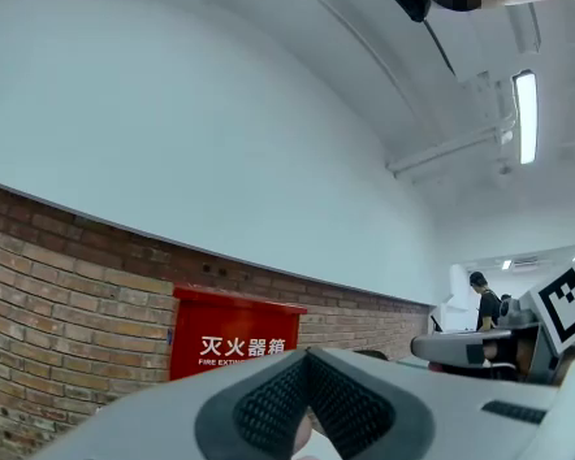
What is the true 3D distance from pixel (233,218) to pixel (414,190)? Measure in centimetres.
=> Around 264.2 cm.
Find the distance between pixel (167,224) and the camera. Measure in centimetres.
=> Around 66.7 cm.
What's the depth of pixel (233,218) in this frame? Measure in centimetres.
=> Around 82.9 cm.
